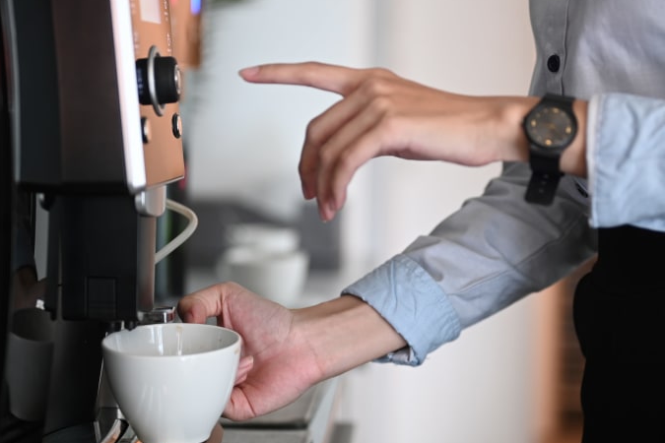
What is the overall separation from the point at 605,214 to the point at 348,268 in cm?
174

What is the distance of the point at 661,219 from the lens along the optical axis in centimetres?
67

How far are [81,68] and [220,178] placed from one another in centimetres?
206

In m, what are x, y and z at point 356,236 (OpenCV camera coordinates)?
(0.07, 0.04, 2.71)

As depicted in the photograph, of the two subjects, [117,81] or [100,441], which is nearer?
[117,81]

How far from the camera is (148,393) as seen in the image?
64cm

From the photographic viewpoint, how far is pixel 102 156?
605 millimetres

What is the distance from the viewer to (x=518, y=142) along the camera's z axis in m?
0.65

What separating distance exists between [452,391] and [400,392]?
6.3 inches

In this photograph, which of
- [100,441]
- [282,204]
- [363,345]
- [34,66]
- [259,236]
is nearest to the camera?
[34,66]

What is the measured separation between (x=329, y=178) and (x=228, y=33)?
6.90 ft

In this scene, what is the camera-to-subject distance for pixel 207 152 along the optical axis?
2.65m

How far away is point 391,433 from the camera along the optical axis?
2860mm

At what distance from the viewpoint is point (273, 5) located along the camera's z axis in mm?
2644

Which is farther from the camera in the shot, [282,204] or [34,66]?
[282,204]

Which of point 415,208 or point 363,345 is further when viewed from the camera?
point 415,208

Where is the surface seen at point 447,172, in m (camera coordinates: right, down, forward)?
(0.34, -0.15, 2.84)

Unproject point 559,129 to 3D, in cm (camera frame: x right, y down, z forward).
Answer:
(15, -6, 64)

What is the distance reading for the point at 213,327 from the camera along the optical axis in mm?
718

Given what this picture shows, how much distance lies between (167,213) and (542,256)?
0.65m

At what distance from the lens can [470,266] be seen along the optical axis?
91 centimetres

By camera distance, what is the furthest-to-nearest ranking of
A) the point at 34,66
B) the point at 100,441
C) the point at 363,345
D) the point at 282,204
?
the point at 282,204 > the point at 363,345 > the point at 100,441 > the point at 34,66

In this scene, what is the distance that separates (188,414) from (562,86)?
0.43 metres
